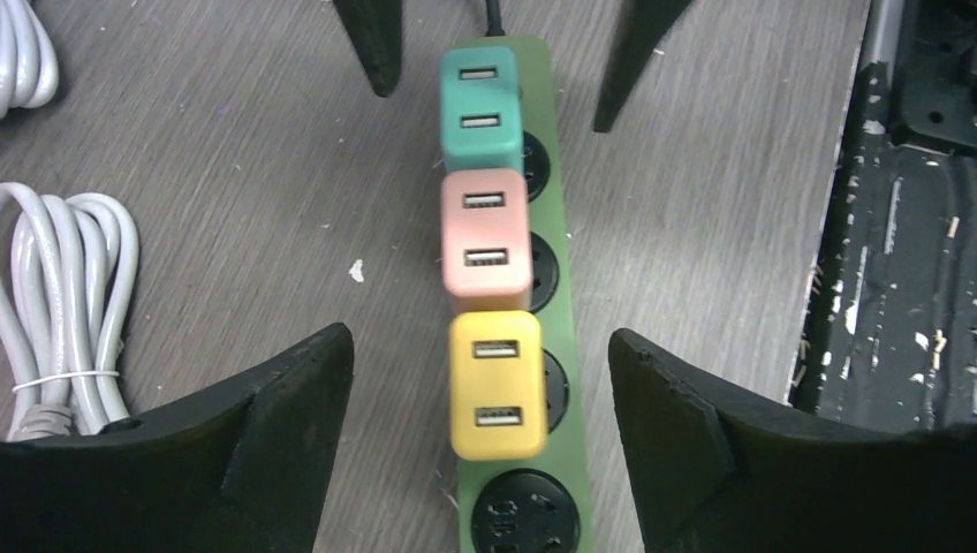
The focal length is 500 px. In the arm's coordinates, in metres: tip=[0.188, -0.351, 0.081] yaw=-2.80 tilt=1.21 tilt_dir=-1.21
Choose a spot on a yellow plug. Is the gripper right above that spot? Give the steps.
Yellow plug: pixel (500, 425)
Spot straight below the gripper: (480, 339)
Error right in the picture ≈ 0.007 m
Error up in the picture ≈ -0.026 m
Picture right, in the arm's axes = (cos(yaw), sin(yaw)) = (cos(-2.80), sin(-2.80)) = (-0.942, -0.335)
Picture up, in the arm's axes = (-sin(yaw), cos(yaw)) = (0.335, -0.942)
Move = error right * picture right + error up * picture up = 0.007 * (-0.942, -0.335) + (-0.026) * (0.335, -0.942) = (-0.015, 0.022) m
Target = tip + move = (0.188, -0.351) + (-0.015, 0.022) = (0.173, -0.329) m
Distance to move = sqrt((-0.015)^2 + 0.022^2) = 0.027 m
Lined up (within 0.02 m)? 0.027 >= 0.02, so no
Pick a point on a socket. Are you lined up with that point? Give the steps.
Socket: pixel (523, 517)
Spot straight below the gripper: (480, 339)
Error right in the picture ≈ 0.013 m
Error up in the picture ≈ -0.053 m
Picture right, in the arm's axes = (cos(yaw), sin(yaw)) = (cos(-2.80), sin(-2.80)) = (-0.942, -0.335)
Picture up, in the arm's axes = (-sin(yaw), cos(yaw)) = (0.335, -0.942)
Move = error right * picture right + error up * picture up = 0.013 * (-0.942, -0.335) + (-0.053) * (0.335, -0.942) = (-0.030, 0.046) m
Target = tip + move = (0.188, -0.351) + (-0.030, 0.046) = (0.158, -0.305) m
Distance to move = sqrt((-0.030)^2 + 0.046^2) = 0.055 m
Lined up (within 0.02 m)? 0.055 >= 0.02, so no
